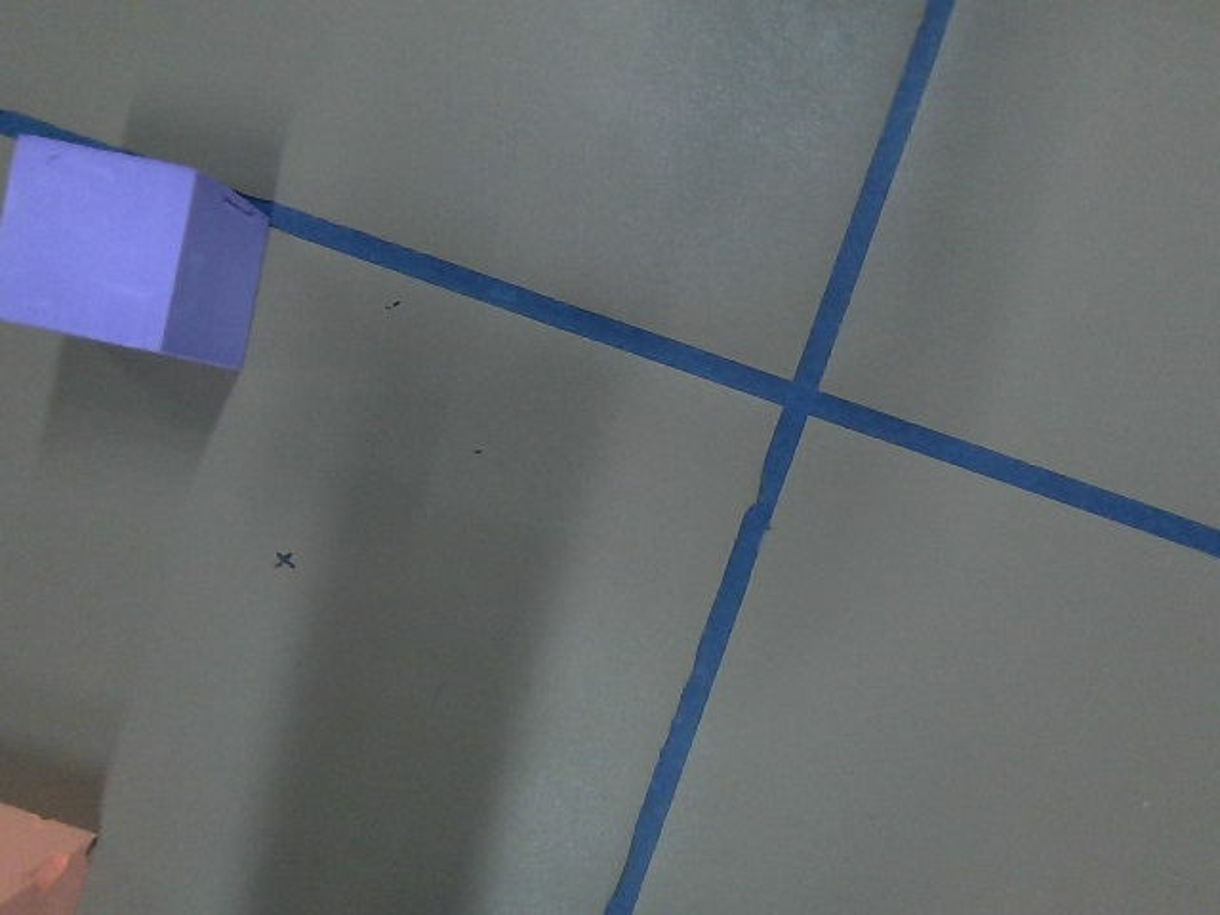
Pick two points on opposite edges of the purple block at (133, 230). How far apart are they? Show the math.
True span ≈ 5.9 cm
Endpoints: (110, 343), (149, 160)
Apparent span = √((149 - 110)² + (343 - 160)²) = 187 px
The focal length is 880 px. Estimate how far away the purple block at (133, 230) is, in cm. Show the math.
Depth = focal length · true span / apparent span = 880 · 5.9 / 187 = 27.8 cm
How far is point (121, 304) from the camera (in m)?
0.276
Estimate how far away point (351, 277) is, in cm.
33.5
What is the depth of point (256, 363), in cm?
33.6
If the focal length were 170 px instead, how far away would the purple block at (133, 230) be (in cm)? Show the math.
Depth = focal length · true span / apparent span = 170 · 5.9 / 187 = 5.4 cm
